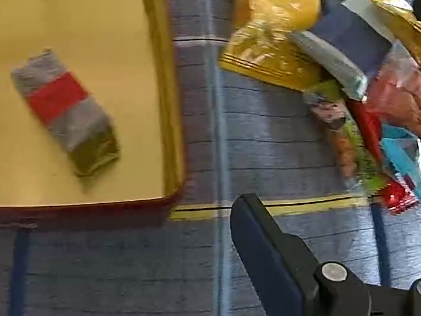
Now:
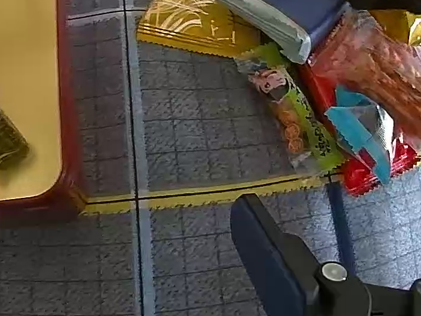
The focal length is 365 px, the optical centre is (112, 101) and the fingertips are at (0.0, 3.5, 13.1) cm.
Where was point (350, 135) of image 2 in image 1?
[397, 161]
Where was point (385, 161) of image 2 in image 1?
out of view
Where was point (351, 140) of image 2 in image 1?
[397, 166]
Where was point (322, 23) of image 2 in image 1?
[373, 66]
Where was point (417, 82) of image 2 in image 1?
out of view
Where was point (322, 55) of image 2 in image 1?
[372, 93]
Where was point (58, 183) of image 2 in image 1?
[182, 188]
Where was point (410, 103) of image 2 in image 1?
out of view
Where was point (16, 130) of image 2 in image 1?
[116, 140]
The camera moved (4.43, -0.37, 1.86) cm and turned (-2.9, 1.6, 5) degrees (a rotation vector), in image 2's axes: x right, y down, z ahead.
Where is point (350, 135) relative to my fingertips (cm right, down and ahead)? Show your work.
Same point in image 1: (397, 161)
Lens distortion: too large to triangulate
Depth: about 13.4 cm
Right of the camera: about 10.4 cm
Down from the camera: about 1.5 cm
From the fingertips = (right, down, depth) - fingertips = (10.4, 1.5, 13.4) - (0.0, 3.5, 13.1) = (10.4, -2.0, 0.3) cm
Would the fingertips close on that exact spot? no
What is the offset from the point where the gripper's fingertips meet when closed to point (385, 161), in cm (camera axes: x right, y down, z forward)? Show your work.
Same point in image 1: out of view, so can't triangulate
Depth: about 12.7 cm
Right of the camera: about 12.2 cm
Down from the camera: about 2.7 cm
From the fingertips = (right, down, depth) - fingertips = (12.2, 2.7, 12.7) - (0.0, 3.5, 13.1) = (12.2, -0.8, -0.4) cm
Would the fingertips close on that exact spot? no
